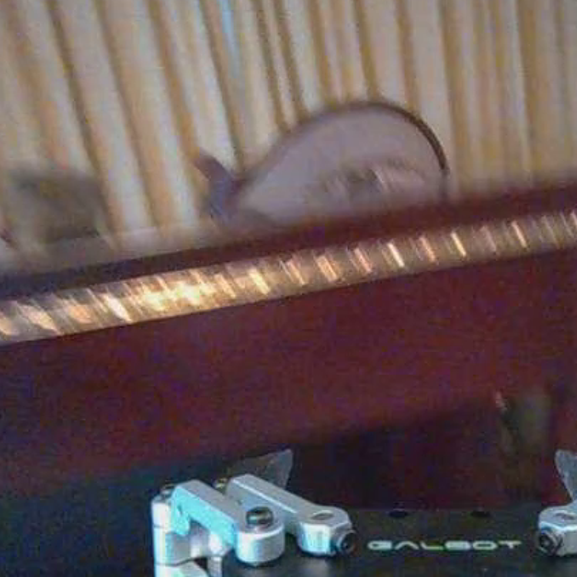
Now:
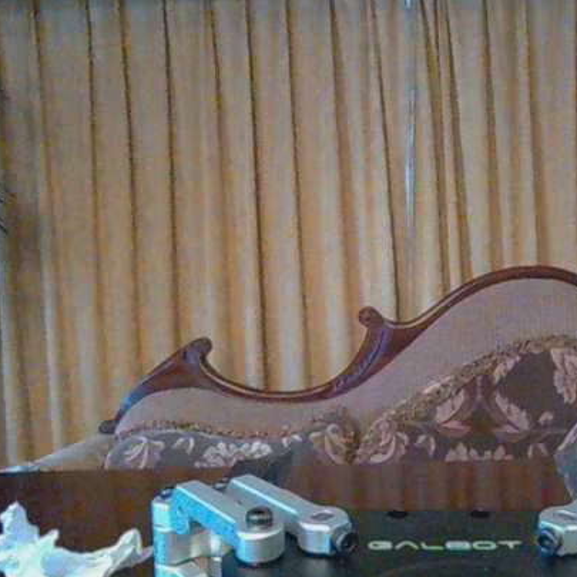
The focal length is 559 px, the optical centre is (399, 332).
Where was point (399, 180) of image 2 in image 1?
[218, 21]
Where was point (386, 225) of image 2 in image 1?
[212, 72]
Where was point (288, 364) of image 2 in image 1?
[135, 228]
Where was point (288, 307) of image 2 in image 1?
[123, 168]
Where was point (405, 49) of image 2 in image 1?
out of view
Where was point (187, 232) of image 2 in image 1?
out of view
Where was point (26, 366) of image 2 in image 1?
out of view
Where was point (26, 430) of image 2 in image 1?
out of view
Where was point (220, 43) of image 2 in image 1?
out of view
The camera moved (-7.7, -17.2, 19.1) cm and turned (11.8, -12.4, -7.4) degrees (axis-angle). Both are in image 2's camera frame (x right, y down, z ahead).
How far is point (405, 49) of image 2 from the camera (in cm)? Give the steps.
In image 1: out of view, so can't triangulate
Depth by eye ≈ 224.4 cm
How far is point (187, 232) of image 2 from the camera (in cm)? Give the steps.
In image 1: out of view, so can't triangulate
Depth by eye ≈ 230.3 cm
